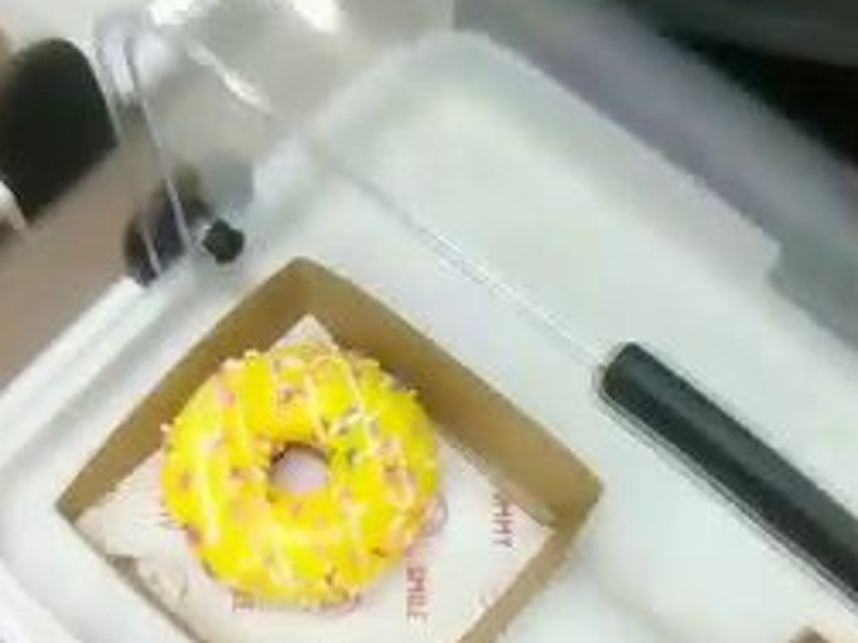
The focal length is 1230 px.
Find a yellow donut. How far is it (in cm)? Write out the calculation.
Location: (309, 548)
Edges: (206, 566), (392, 379)
Size in the image = √((392 - 206)² + (566 - 379)²) = 264 px
True size ≈ 8.8 cm
Distance from the camera = focal length · true size / size in the image = 1230 · 8.8 / 264 = 41.0 cm
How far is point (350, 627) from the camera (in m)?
0.422
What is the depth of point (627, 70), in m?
0.338
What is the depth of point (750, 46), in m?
0.585
